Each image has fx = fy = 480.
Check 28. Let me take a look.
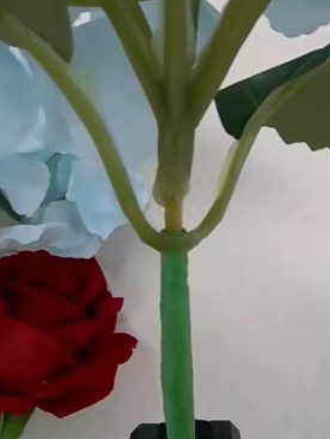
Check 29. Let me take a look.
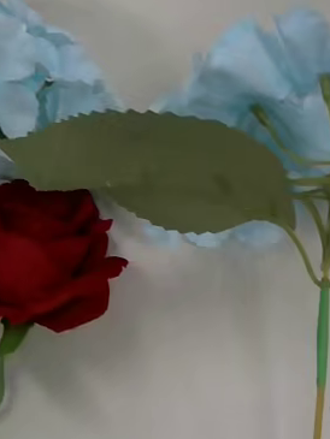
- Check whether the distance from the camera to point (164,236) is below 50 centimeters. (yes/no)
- yes
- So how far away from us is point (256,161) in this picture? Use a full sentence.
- From where the picture was taken, point (256,161) is about 16.1 centimeters away.
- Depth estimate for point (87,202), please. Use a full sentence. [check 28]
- Measured from the camera, point (87,202) is 23.1 centimeters away.
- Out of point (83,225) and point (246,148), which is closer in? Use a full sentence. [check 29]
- Measured from the camera, the closer of point (83,225) and point (246,148) is point (246,148).
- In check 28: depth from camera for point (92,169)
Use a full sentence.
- The camera's distance to point (92,169) comes out to 23.2 centimeters.
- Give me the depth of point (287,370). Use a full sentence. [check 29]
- Point (287,370) appears at a camera distance of 23.3 centimeters.
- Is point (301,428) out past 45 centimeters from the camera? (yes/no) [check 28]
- no
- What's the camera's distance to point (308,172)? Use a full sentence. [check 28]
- The estimated depth of point (308,172) from the camera is 24.4 centimeters.
